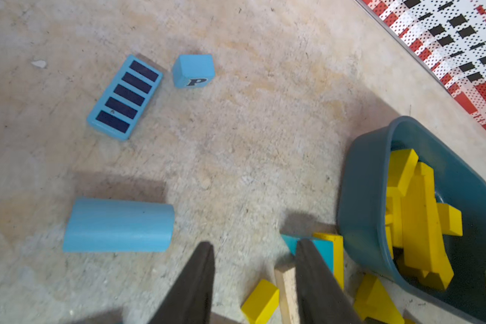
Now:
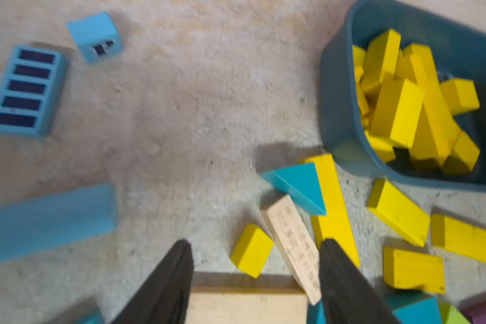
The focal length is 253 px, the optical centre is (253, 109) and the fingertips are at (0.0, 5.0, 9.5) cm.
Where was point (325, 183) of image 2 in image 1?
[335, 263]
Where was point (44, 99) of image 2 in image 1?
[140, 110]
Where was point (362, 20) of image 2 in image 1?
[393, 130]
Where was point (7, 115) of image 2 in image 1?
[107, 115]
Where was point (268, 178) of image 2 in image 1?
[288, 241]
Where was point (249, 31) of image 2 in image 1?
[301, 103]
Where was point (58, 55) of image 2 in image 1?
[160, 75]
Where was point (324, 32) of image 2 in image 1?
[355, 124]
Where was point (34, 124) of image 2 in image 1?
[126, 131]
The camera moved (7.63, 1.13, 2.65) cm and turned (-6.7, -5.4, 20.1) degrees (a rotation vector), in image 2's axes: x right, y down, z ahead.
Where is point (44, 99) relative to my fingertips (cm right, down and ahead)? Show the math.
Match in image 1: (140, 110)
Lens distortion: small
With the camera's turn undone = (140, 110) rotated by (6.7, 5.4, -20.1) degrees = (169, 115)
Parallax in x = 169 − 44 = 125 px
Pixels from centre = 169 − 253 = -84 px
Depth = (focal length × move right − pixels from centre × move ahead) ÷ parallax = (253 × 7.63 − (-84) × 2.65) ÷ 125 = (1930.39 − (-222.6)) ÷ 125 = 2152.99 ÷ 125 = 17.2 cm
Right of the camera = (x − centre x) × depth ÷ focal length = (44 − 253) × 17.2 ÷ 253 = -14.2 cm
Down from the camera = (y − centre y) × depth ÷ focal length = (99 − 109) × 17.2 ÷ 253 = -0.7 cm
From the fingertips = (right, down, depth) − fingertips = (-14.2, -0.7, 17.2) − (0.0, 5.0, 9.5) = (-14.2, -5.7, 7.7) cm
Between the fingers? no
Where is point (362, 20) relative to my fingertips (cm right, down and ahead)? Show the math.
Match in image 1: (393, 130)
Lens distortion: small
With the camera's turn undone = (393, 130) rotated by (6.7, 5.4, -20.1) degrees = (420, 44)
Parallax in x = 420 − 362 = 58 px
Pixels from centre = 420 − 253 = 167 px
Depth = (focal length × move right − pixels from centre × move ahead) ÷ parallax = (253 × 7.63 − 167 × 2.65) ÷ 58 = (1930.39 − 442.55) ÷ 58 = 1487.84 ÷ 58 = 25.7 cm
Right of the camera ≈ 11.0 cm
Down from the camera ≈ -8.5 cm
From the fingertips = (right, down, depth) − fingertips = (11.0, -8.5, 25.7) − (0.0, 5.0, 9.5) = (11.0, -13.5, 16.2) cm
Between the fingers? no
